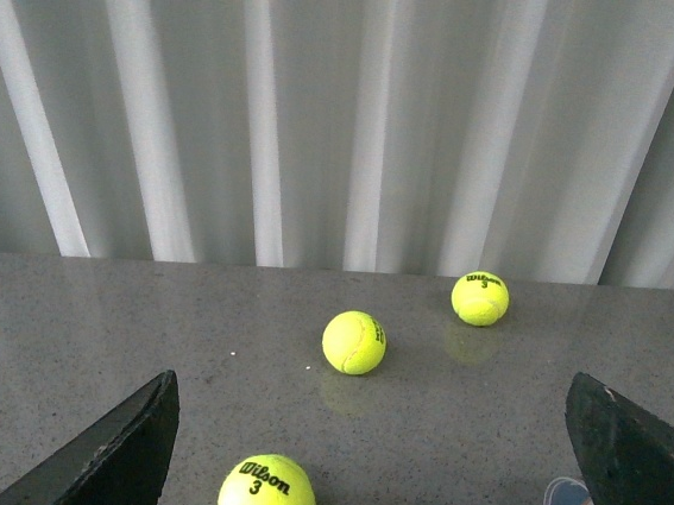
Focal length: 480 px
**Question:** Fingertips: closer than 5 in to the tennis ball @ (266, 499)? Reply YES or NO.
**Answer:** NO

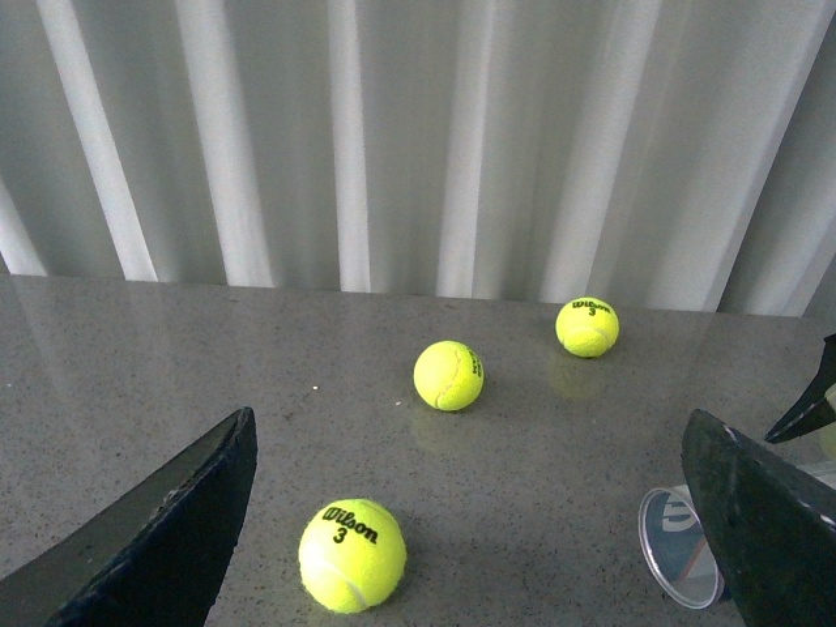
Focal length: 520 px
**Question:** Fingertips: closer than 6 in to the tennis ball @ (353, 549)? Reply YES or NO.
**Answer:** NO

